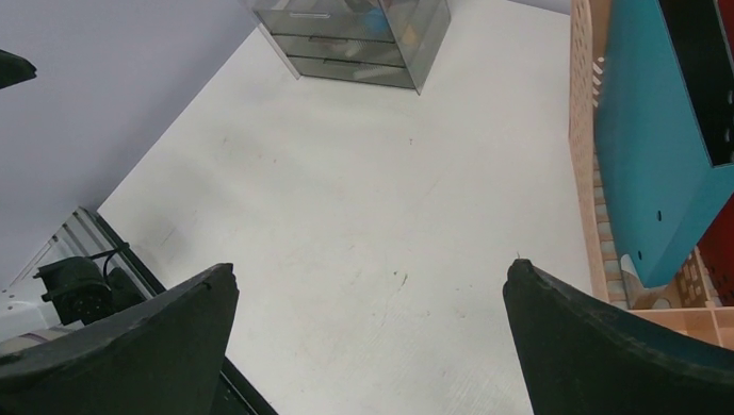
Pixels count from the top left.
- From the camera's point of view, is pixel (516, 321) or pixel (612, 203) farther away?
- pixel (612, 203)
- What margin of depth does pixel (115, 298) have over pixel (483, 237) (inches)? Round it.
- 5 inches
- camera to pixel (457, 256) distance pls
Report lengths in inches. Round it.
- 23 inches
